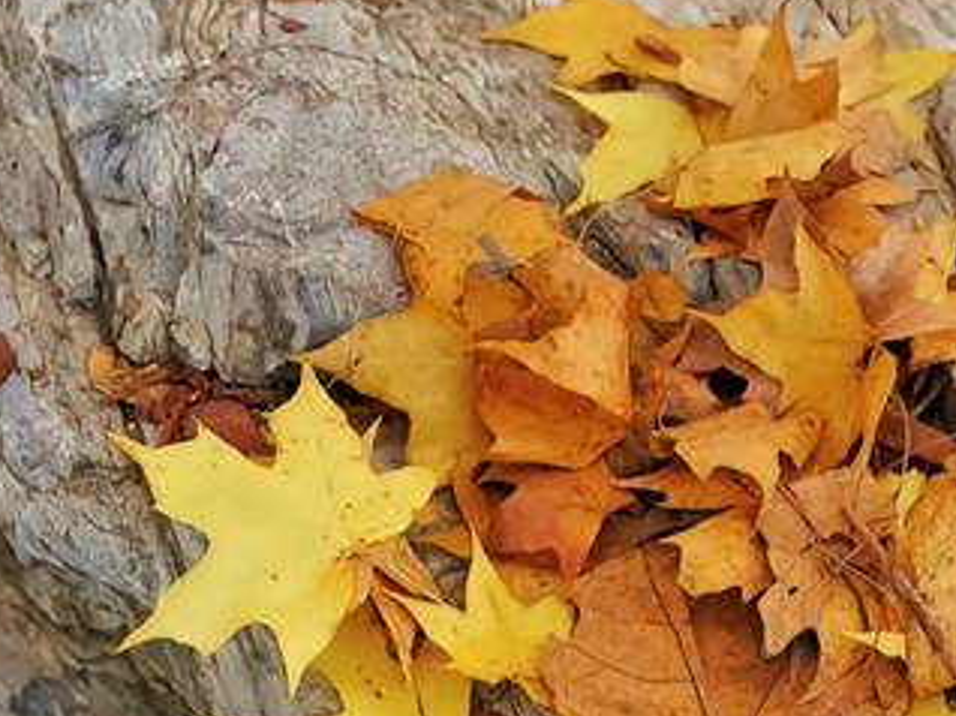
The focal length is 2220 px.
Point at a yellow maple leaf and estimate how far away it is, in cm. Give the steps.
Position in the image: (275, 527)
Edges: (121, 645), (362, 446)
Span in pixels = √((362 − 121)² + (645 − 446)²) = 313 px
Actual span ≈ 10.0 cm
Depth = focal length × actual span ÷ span in pixels = 2220 × 10.0 ÷ 313 = 70.9 cm
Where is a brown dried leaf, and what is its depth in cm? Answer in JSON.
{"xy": [680, 675], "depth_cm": 71.6}
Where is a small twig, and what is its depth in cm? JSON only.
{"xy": [939, 648], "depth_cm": 70.1}
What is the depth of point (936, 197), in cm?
85.6
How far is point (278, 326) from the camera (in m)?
0.79
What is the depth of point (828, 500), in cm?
72.6
